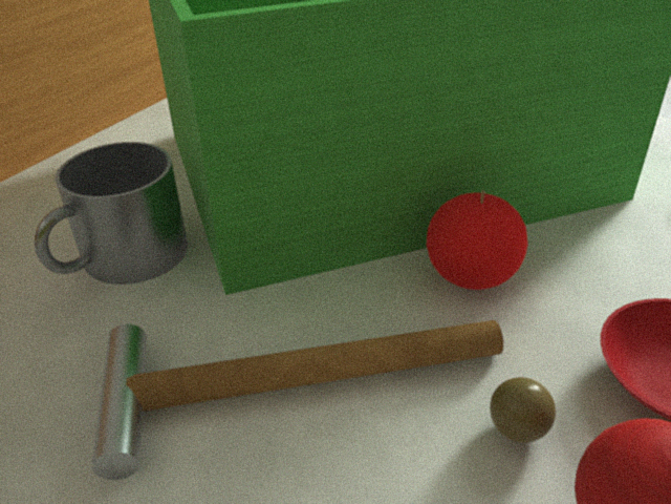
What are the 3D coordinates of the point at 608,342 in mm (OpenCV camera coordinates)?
(189, 63, 447)

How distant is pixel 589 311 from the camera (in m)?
0.501

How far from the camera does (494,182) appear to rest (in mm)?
552

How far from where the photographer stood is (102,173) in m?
0.566

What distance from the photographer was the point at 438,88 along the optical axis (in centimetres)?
48.0

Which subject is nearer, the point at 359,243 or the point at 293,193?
the point at 293,193

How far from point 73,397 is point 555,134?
428 mm

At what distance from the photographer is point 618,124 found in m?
0.561

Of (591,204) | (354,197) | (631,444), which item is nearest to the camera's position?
(631,444)

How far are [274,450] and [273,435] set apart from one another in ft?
0.039

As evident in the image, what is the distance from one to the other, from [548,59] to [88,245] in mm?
392

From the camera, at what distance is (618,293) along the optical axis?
0.517 meters

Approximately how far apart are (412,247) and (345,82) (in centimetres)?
17.1

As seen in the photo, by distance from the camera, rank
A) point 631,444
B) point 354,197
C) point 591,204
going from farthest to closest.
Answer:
point 591,204
point 354,197
point 631,444

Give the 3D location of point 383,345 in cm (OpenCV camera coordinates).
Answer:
(3.3, 6.4, 44.1)

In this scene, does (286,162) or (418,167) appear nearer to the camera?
(286,162)

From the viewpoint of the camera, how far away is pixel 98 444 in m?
0.383

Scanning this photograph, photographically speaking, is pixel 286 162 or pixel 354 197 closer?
pixel 286 162

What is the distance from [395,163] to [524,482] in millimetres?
249

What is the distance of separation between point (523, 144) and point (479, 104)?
64mm

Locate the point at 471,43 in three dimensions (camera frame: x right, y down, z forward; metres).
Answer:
(0.098, -0.151, 0.467)

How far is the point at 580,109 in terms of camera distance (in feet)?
1.762

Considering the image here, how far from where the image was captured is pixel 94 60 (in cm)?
79.9
